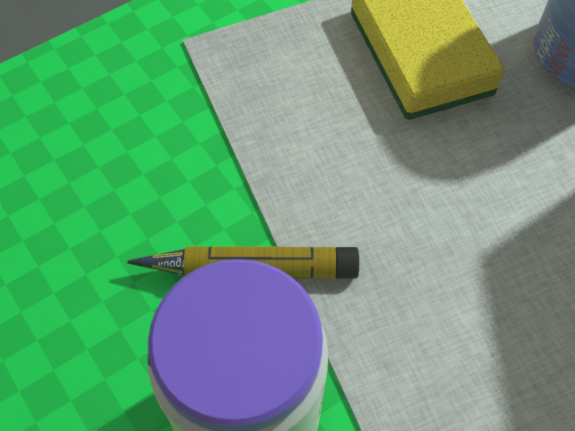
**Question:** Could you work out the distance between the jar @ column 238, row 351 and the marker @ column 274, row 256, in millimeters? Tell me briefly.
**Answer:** Close to 127 millimetres.

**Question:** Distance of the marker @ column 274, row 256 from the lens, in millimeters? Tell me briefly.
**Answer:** Maybe 405 millimetres.

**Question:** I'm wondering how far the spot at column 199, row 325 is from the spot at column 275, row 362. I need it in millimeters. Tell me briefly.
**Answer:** Approximately 32 millimetres.

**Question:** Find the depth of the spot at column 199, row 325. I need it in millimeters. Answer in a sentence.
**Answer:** It's roughly 287 millimetres from the lens.

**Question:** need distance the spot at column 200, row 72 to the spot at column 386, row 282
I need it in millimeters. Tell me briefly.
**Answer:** 180 millimetres or so.

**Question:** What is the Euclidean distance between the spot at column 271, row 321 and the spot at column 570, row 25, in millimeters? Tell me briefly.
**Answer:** 273 millimetres or so.

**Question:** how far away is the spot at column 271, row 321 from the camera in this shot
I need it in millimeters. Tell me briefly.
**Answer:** Around 288 millimetres.

